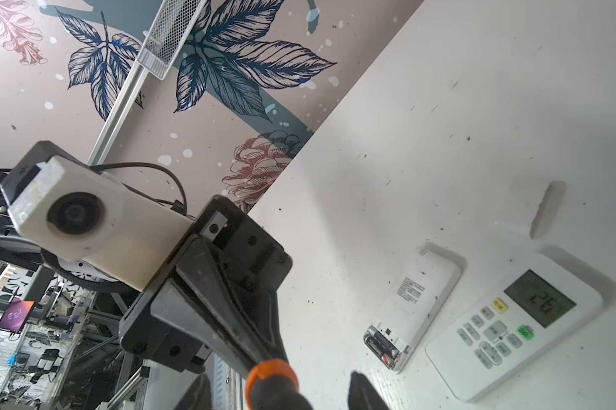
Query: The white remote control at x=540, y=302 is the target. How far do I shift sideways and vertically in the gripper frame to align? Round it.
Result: right: 21 centimetres, down: 7 centimetres
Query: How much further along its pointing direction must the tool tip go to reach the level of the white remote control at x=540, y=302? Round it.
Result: 11 centimetres
